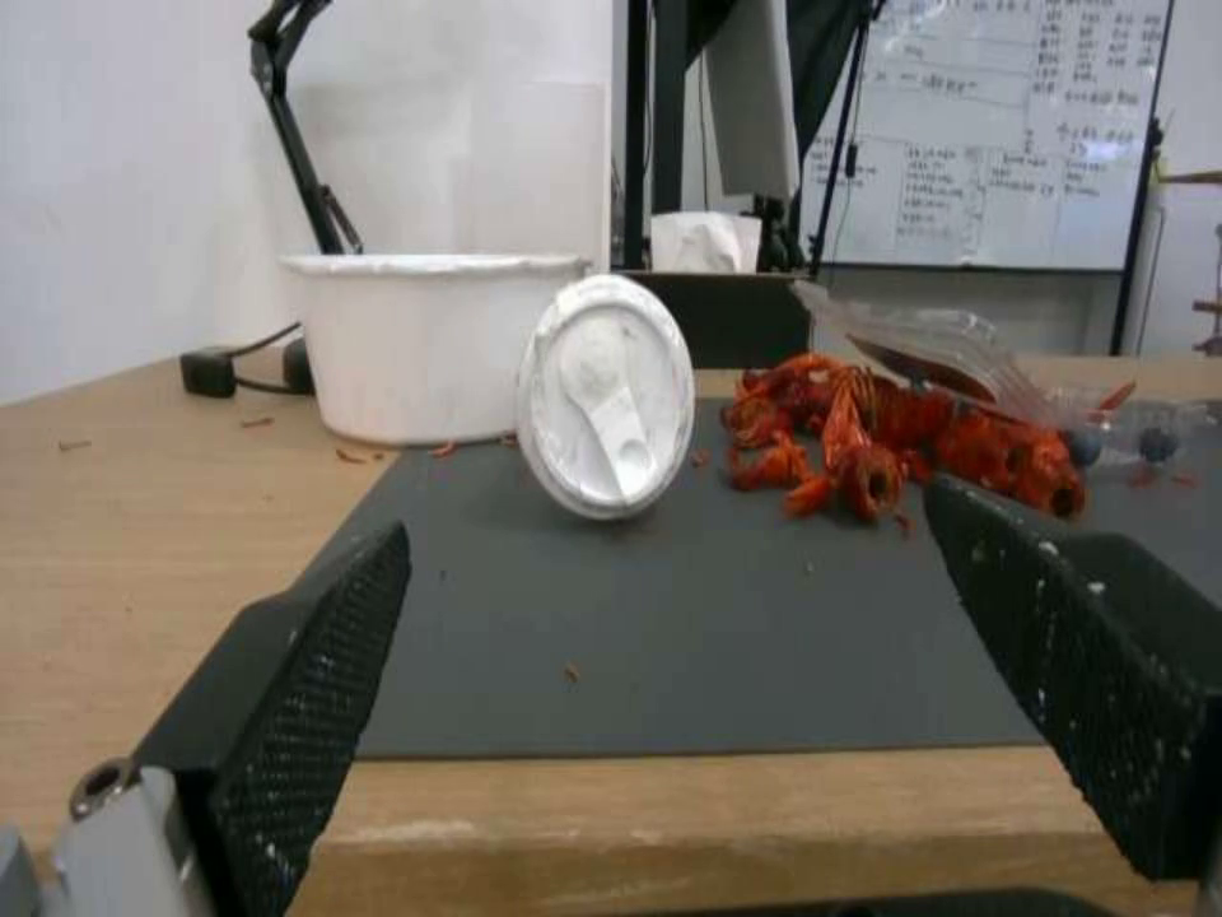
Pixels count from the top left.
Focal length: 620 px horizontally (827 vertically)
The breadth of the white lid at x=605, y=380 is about 3.3 in.
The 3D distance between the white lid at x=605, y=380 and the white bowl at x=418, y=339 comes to 6.0 in.
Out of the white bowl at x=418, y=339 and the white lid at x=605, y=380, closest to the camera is the white lid.
